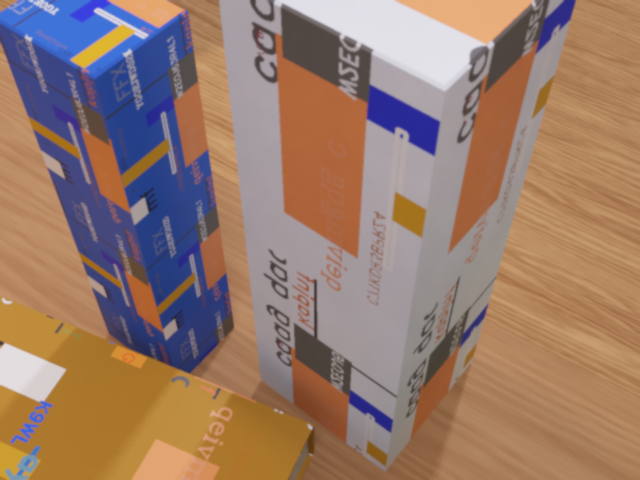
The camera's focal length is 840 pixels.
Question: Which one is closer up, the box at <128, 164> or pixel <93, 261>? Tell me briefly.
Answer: That's the box at <128, 164>.

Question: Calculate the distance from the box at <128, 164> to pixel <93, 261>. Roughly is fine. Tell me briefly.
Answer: Roughly 86 mm.

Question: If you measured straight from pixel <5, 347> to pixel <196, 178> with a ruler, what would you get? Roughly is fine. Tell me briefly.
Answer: 127 mm or so.

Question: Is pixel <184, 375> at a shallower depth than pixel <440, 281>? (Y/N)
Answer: N

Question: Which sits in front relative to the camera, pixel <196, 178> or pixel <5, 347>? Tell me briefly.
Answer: Pretty sure it's pixel <196, 178>.

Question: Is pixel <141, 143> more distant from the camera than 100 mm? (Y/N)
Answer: Y

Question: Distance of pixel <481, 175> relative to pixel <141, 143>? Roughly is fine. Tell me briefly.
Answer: 108 mm

